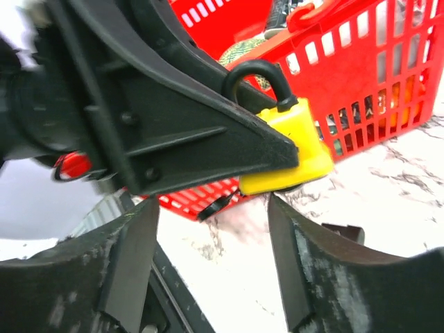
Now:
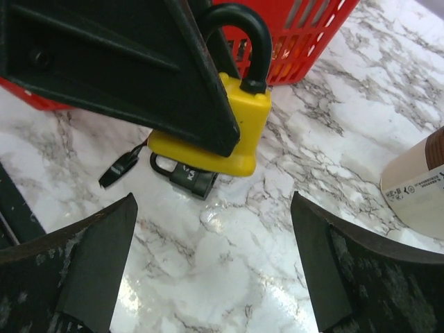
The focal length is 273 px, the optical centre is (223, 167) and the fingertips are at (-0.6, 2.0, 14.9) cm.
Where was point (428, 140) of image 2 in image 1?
out of view
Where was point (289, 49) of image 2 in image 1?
[396, 97]
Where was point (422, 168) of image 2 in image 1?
out of view
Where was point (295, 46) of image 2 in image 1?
[402, 92]
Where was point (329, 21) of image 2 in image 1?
[424, 55]
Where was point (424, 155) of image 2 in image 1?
out of view
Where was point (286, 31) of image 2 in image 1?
[382, 84]
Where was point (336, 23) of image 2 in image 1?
[438, 51]
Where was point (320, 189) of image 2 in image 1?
out of view
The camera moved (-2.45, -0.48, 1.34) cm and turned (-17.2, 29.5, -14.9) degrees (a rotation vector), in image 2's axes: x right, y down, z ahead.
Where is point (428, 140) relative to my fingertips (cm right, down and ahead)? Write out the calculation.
Match in image 1: out of view, so can't triangulate
Estimated depth ≈ 28.8 cm
Right of the camera ≈ 21.9 cm
Down from the camera ≈ -2.9 cm
Offset = (right, down, depth) - fingertips = (21.9, -2.9, 28.8) - (-0.6, 2.0, 14.9) = (22.5, -4.9, 13.9) cm
Between the fingers? no
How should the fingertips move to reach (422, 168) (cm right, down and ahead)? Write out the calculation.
Match in image 1: out of view, so can't triangulate
Estimated depth ≈ 28.4 cm
Right of the camera ≈ 21.0 cm
Down from the camera ≈ 0.1 cm
Offset = (right, down, depth) - fingertips = (21.0, 0.1, 28.4) - (-0.6, 2.0, 14.9) = (21.6, -1.9, 13.5) cm
Between the fingers? no
